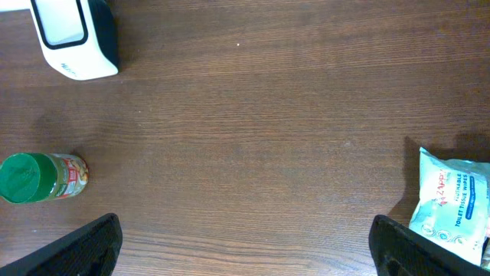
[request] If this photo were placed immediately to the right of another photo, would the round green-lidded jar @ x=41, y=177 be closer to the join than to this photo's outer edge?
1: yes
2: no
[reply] 1
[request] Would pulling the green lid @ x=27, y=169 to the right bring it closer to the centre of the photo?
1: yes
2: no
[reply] 1
